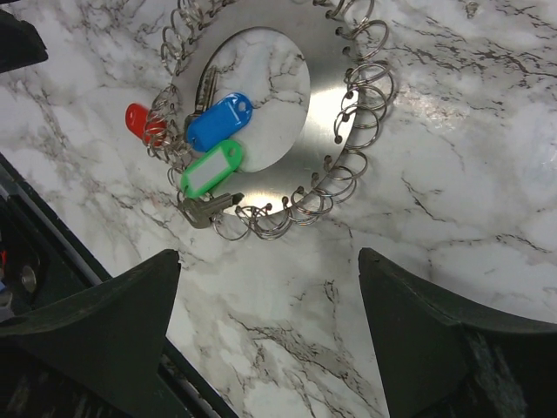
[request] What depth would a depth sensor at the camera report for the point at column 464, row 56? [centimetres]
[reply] 15.0 centimetres.
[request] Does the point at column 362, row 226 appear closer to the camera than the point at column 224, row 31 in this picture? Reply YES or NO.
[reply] YES.
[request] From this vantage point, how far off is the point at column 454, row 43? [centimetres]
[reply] 15.2 centimetres.
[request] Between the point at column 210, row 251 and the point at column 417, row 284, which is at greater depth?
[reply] The point at column 210, row 251.
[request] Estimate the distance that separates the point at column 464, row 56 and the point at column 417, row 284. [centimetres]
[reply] 11.2 centimetres.
